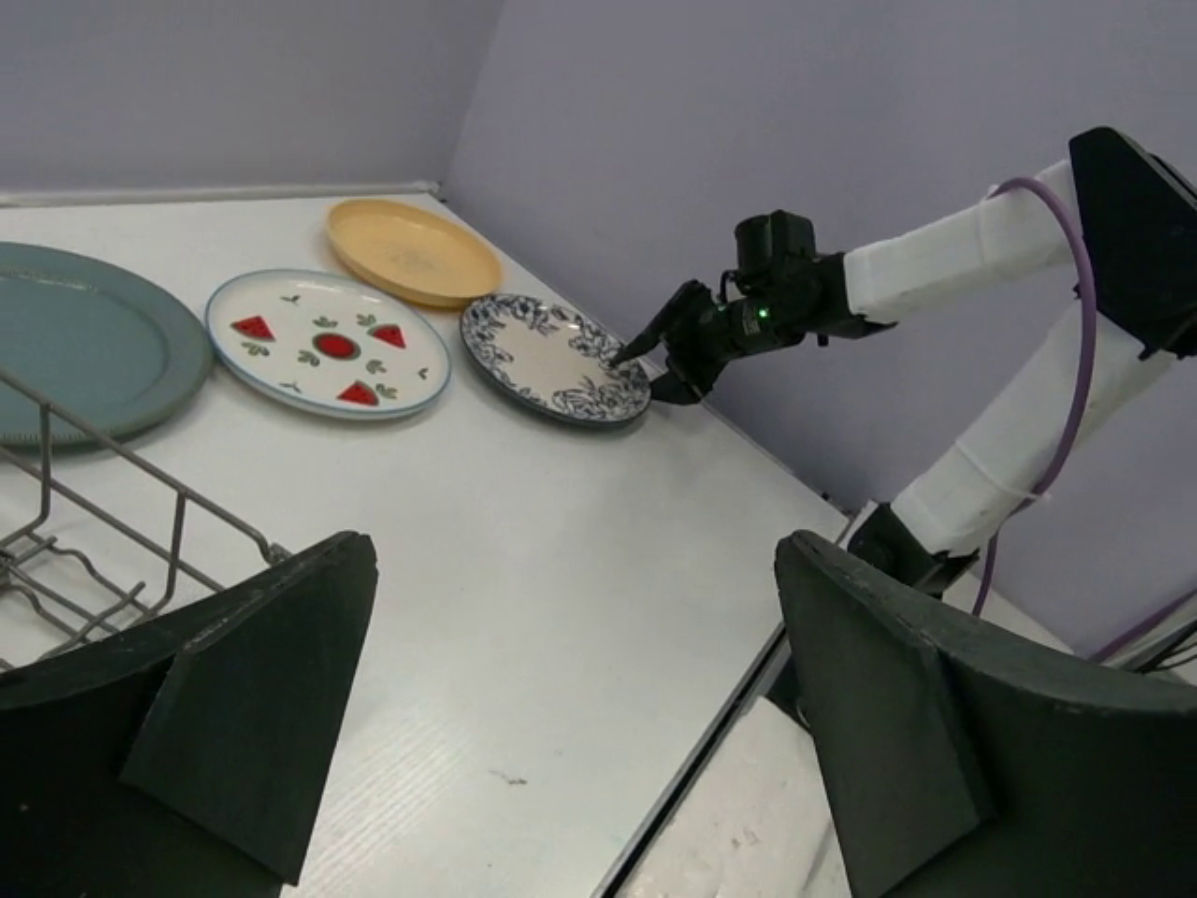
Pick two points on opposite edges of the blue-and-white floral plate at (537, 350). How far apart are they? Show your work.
Actual span ≈ 21.2 cm
Edge pixels: (465, 309), (642, 411)
Apparent span = √((642 - 465)² + (411 - 309)²) = 204 px
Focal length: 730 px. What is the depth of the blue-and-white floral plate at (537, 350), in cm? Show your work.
Distance from the camera = focal length × actual span / apparent span = 730 × 21.2 / 204 = 75.9 cm
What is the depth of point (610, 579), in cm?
58.6
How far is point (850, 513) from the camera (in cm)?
87.4
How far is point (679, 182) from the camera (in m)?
0.869
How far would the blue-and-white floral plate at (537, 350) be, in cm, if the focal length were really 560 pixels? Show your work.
Distance from the camera = focal length × actual span / apparent span = 560 × 21.2 / 204 = 58.2 cm
